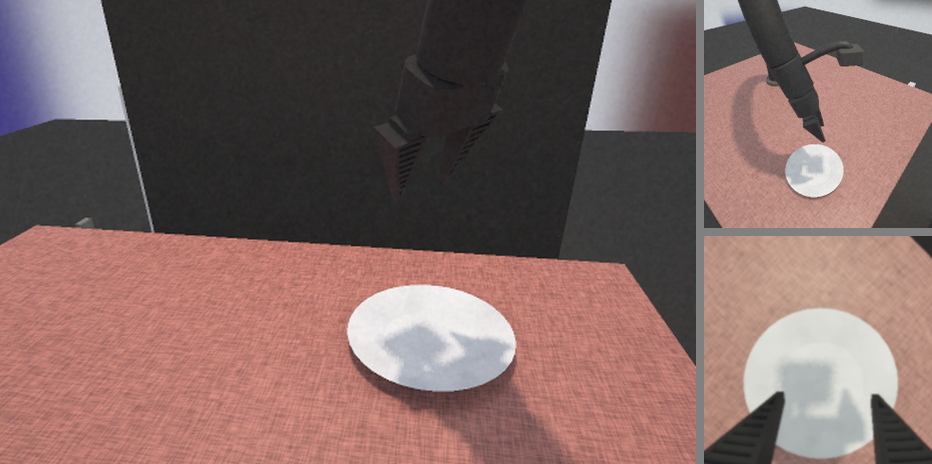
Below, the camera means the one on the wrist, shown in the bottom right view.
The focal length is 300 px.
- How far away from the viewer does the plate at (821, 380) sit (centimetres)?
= 33.4
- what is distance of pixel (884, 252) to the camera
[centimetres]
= 33.0
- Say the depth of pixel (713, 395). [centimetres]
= 33.5
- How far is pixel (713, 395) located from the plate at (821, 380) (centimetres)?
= 12.7
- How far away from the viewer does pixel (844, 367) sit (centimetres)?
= 33.3
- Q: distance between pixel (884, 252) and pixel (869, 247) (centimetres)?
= 1.8
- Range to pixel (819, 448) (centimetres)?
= 32.9
